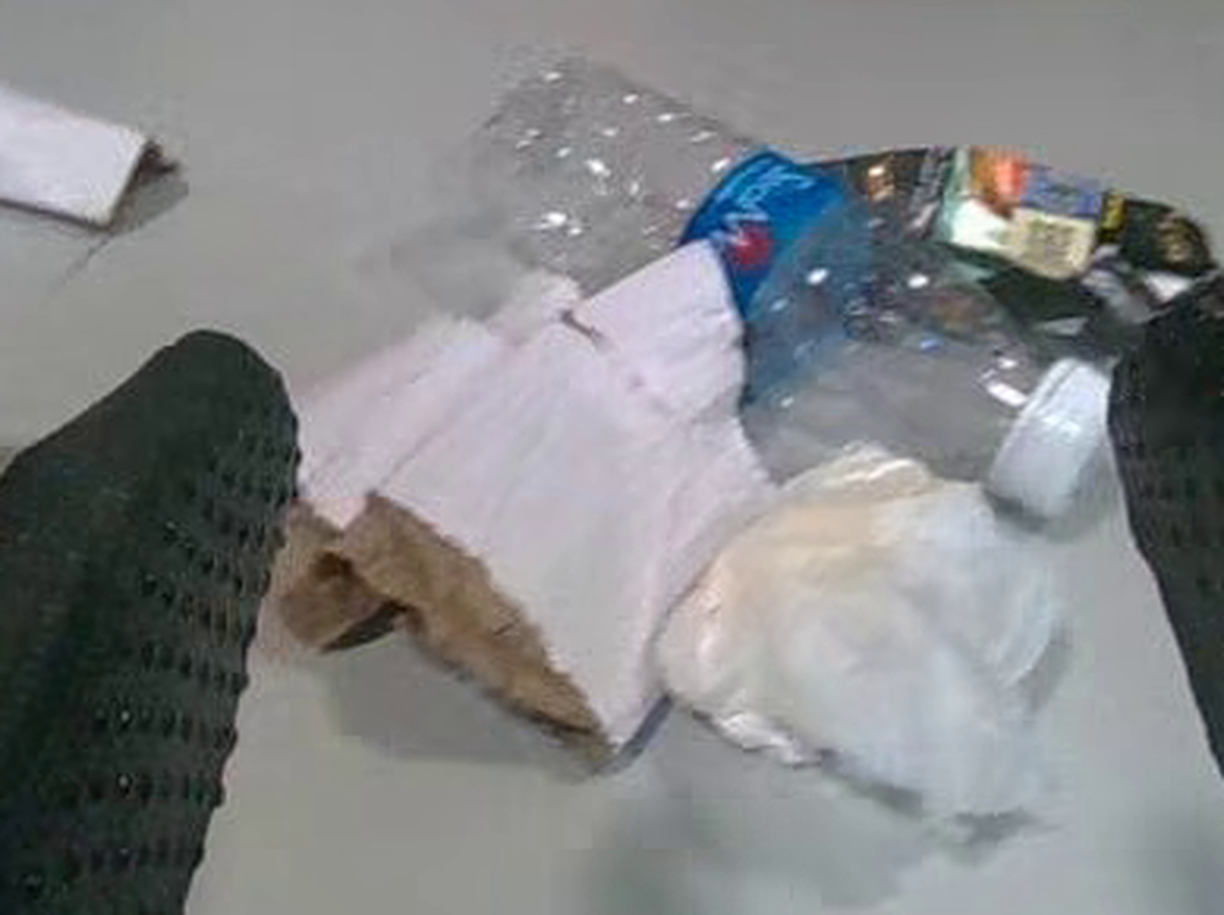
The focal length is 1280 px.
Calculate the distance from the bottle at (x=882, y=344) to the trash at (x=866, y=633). Approximately 8.7 centimetres
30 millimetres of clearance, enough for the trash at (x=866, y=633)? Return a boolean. False
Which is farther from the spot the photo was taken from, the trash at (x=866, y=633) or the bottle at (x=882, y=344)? The bottle
